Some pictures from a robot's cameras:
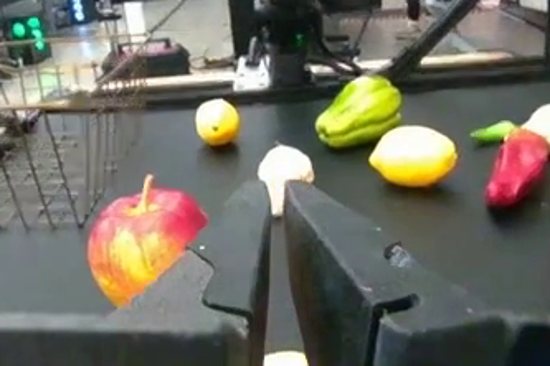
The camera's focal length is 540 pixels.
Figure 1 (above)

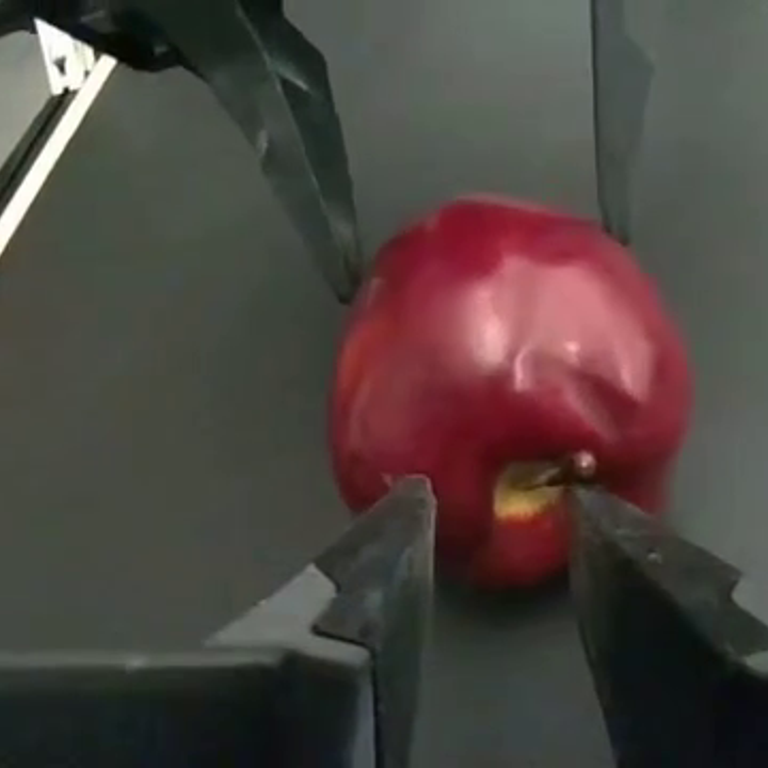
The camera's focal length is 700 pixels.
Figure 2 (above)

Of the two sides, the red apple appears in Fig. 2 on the right.
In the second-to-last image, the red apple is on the left.
